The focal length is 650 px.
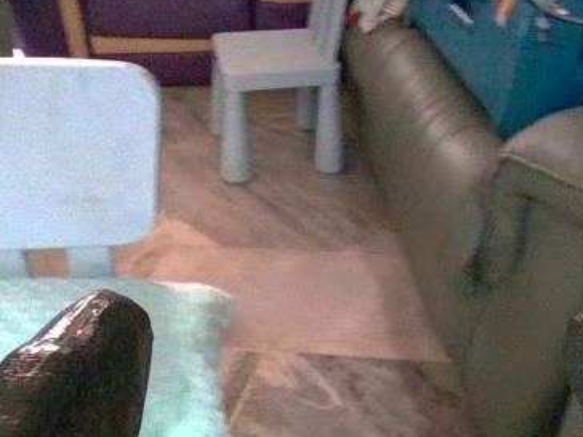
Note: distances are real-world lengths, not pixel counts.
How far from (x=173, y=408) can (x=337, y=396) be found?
60.3 centimetres

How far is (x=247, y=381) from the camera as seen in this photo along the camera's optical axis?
114.5cm

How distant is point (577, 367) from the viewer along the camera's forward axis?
3.74 inches

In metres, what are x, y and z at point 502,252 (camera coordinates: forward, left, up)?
(0.845, -0.277, -0.045)

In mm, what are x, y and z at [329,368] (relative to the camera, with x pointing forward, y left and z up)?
(1165, -69, -276)

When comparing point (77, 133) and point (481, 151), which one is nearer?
point (77, 133)

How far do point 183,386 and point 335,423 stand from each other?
555 mm

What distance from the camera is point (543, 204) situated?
0.739 metres

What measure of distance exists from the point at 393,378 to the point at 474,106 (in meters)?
0.488

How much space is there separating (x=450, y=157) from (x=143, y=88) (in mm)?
488

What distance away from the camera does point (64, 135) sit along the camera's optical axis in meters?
0.674

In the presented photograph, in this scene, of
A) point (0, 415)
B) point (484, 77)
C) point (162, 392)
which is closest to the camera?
point (0, 415)

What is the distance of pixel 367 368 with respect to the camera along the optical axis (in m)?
1.164

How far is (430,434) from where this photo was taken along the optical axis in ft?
3.420

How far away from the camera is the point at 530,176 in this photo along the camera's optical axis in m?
0.744

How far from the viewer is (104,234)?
0.715m

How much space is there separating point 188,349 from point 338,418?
0.545m

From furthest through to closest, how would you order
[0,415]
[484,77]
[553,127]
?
[484,77]
[553,127]
[0,415]

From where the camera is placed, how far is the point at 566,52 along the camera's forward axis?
0.794 meters

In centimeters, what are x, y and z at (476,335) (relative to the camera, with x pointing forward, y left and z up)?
(97.5, -28.3, -18.0)

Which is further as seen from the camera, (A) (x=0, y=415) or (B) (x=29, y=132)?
(B) (x=29, y=132)

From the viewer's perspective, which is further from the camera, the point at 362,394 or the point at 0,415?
the point at 362,394
